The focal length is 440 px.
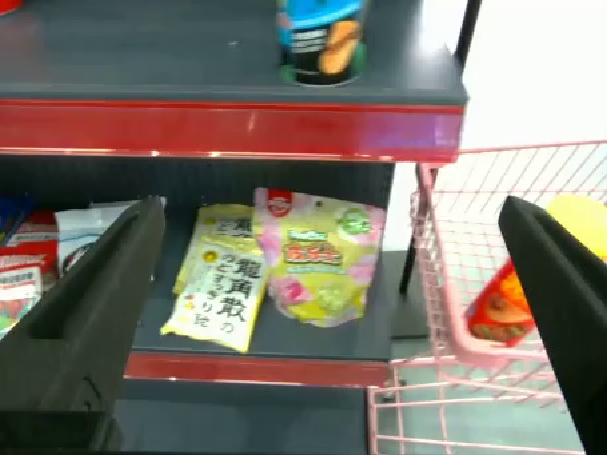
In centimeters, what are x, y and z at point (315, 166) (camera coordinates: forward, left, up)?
(73.5, -1.7, 10.2)

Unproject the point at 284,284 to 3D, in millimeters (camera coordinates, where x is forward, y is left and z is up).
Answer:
(617, 29, -82)

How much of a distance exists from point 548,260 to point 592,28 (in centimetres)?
317.8

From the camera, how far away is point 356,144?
0.32 m

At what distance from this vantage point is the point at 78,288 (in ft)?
0.28

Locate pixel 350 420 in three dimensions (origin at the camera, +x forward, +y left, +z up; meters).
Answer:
(0.949, -0.098, -0.421)

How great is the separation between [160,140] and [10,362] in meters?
0.27

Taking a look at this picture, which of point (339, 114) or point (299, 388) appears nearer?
point (339, 114)

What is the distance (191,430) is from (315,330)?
48.9 cm

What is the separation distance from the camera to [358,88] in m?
0.31

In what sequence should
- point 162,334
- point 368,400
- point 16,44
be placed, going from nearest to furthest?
point 16,44, point 162,334, point 368,400

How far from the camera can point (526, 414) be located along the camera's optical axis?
3.530 feet

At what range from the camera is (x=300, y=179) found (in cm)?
75.8

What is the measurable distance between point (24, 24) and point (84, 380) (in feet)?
1.51

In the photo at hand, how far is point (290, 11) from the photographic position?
0.28m

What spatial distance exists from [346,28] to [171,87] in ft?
0.43

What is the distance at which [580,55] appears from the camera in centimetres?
240.0

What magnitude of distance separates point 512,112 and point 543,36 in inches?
29.81

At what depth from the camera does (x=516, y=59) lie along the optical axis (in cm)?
234.5

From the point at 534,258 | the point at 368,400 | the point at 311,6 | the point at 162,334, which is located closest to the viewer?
the point at 534,258

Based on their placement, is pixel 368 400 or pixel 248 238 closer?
pixel 248 238

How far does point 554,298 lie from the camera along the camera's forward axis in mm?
96

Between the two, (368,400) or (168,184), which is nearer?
(168,184)
